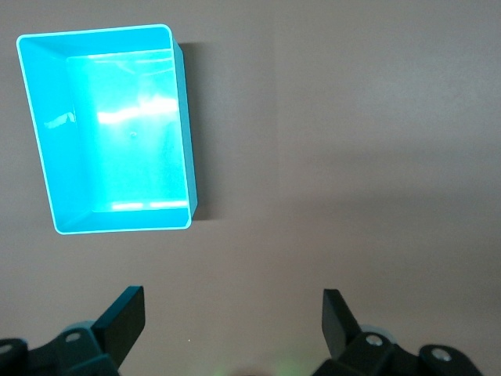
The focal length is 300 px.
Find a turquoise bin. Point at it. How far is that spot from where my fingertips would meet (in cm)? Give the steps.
Where the fingertips would meet: at (233, 306), depth ≈ 16.4 cm
Turquoise bin: at (106, 88), depth ≈ 56.6 cm
Forward = object depth − fingertip depth = 56.6 − 16.4 = 40.2 cm
Right of the fingertips ≈ -26.4 cm
Down from the fingertips ≈ -25.6 cm
Distance = √(forward² + right² + down²) = √(40.2² + (-26.4)² + (-25.6)²) = 54.5 cm
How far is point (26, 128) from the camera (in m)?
0.58
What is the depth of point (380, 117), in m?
0.56
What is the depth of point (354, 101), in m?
0.56
